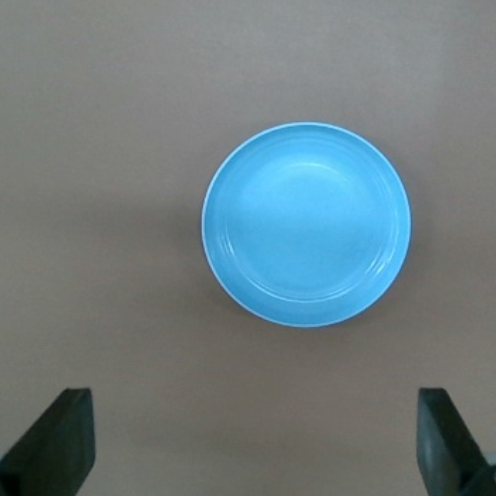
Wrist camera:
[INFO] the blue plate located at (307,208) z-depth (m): 0.537
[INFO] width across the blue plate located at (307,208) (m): 0.196
